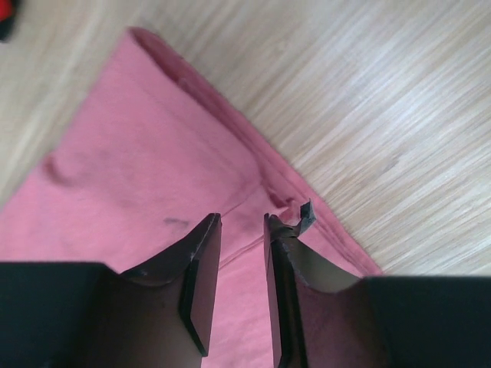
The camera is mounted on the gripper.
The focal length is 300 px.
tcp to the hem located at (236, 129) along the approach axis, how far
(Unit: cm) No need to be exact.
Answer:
~6 cm
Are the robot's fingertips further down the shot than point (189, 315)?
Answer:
no
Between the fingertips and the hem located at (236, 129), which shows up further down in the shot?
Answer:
the fingertips
